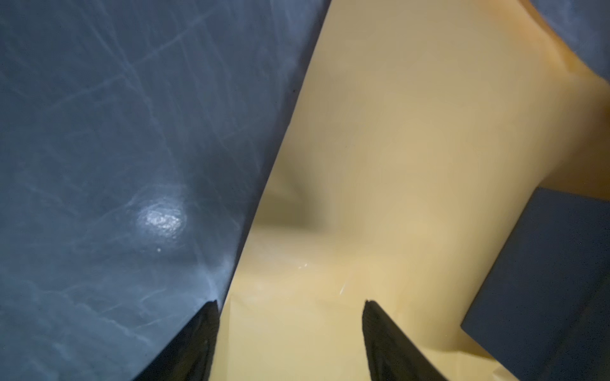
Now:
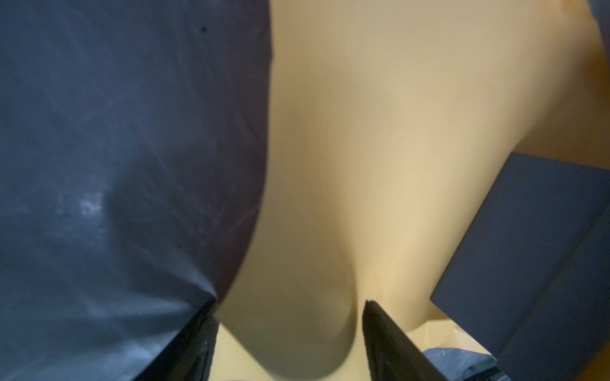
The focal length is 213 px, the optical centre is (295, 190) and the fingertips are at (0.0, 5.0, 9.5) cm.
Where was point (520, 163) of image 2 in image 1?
[546, 197]
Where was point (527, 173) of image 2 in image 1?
[555, 207]
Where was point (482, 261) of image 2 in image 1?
[509, 287]
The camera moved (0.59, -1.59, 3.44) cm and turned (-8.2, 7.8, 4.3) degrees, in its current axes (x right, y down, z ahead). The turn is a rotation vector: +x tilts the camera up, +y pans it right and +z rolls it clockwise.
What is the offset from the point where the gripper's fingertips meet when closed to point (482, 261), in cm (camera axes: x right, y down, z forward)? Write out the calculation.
Same point in image 1: (509, 287)
Lens distortion: small
With the camera's turn undone = (509, 287) rotated by (8.2, -7.8, -4.3) degrees = (454, 231)
Disparity in y = 231 − 261 = -30 px
Pixels from centre = 231 − 190 = 41 px
Depth = (focal length × move down − pixels from centre × move ahead) / disparity = (213 × (-1.59) − 41 × 3.44) / (-30) = (-338.67 − 141.04) / (-30) = -479.71 / (-30) = 16.0 cm
Right of the camera ≈ 14.1 cm
Down from the camera ≈ 4.9 cm
Offset = (right, down, depth) − fingertips = (14.1, 4.9, 16.0) − (0.0, 5.0, 9.5) = (14.1, -0.1, 6.5) cm
Between the fingers? no
